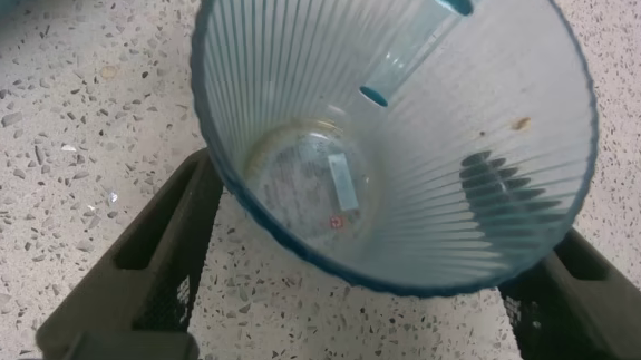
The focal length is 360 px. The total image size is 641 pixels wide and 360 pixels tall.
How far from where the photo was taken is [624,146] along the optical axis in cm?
24.8

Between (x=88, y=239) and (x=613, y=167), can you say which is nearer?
(x=88, y=239)

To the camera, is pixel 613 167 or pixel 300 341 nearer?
pixel 300 341

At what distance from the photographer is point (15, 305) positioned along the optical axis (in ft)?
0.438

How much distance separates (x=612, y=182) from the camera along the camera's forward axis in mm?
239

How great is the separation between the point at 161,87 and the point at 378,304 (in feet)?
0.474

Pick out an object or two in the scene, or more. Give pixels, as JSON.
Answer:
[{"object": "ribbed blue-green cup", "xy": [407, 130]}]

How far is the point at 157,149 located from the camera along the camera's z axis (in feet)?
0.517

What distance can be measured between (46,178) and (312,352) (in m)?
0.135

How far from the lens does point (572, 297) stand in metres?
0.076

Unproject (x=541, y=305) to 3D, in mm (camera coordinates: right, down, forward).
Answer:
(51, 29, 84)

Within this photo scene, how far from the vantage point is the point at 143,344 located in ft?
0.198

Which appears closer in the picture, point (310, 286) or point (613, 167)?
point (310, 286)

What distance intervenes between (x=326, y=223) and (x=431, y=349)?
0.280 feet

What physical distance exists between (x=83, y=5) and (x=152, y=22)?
1.14 inches

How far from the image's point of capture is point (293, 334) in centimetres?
16.3

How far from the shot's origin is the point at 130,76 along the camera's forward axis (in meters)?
0.159

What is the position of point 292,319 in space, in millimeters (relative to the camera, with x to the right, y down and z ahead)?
(-13, 63, 164)
